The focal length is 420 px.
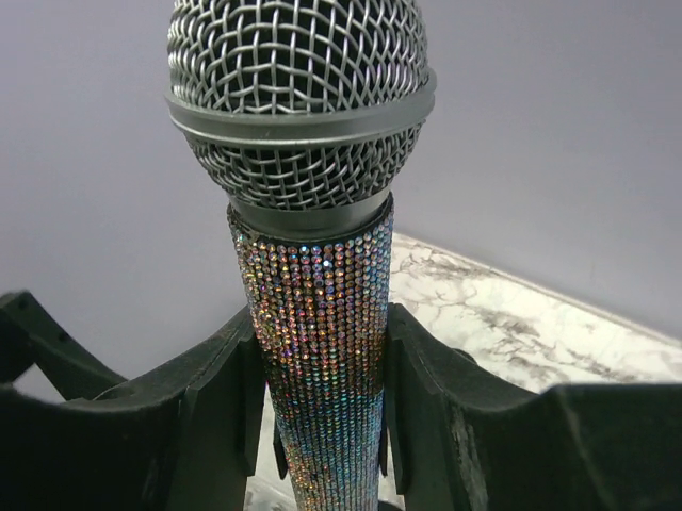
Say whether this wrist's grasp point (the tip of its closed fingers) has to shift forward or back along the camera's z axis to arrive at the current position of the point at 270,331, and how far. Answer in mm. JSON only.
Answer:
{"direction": "back", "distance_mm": 47}

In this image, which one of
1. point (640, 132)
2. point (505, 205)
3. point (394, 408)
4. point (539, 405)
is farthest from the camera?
point (505, 205)

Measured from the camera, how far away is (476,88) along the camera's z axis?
512 millimetres

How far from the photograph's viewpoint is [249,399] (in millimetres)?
115

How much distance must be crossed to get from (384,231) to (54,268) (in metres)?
0.69

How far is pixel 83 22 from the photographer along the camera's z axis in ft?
1.81

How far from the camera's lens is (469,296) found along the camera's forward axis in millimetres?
691

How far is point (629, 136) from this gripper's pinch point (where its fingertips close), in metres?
0.42

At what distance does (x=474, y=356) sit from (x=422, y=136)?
339 mm

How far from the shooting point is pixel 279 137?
65 millimetres

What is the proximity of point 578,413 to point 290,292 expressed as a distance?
66 millimetres

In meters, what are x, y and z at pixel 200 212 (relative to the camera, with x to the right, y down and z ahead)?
(-0.251, -0.080, 0.733)

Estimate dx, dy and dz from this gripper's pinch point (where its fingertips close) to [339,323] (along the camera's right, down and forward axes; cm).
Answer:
(0.5, -0.4, -5.2)

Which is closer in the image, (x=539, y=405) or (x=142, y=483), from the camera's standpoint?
(x=539, y=405)

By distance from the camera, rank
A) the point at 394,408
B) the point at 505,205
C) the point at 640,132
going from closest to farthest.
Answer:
1. the point at 394,408
2. the point at 640,132
3. the point at 505,205

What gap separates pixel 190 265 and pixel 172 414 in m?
0.73

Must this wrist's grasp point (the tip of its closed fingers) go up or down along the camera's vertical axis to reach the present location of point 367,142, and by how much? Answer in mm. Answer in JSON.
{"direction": "up", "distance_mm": 39}

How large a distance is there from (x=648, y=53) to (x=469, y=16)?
18.2 cm

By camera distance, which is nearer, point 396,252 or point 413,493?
point 413,493

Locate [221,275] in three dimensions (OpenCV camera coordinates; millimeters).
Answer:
(-233, 33, 796)

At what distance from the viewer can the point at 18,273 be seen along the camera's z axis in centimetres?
59.2

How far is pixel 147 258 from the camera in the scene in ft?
2.30

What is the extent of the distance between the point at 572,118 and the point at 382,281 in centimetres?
44.7

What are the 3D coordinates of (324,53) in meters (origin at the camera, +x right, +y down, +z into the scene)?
(-0.003, -0.030, 0.062)

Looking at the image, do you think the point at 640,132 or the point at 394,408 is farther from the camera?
the point at 640,132

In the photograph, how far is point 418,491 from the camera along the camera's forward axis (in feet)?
0.28

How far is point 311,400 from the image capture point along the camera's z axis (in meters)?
0.11
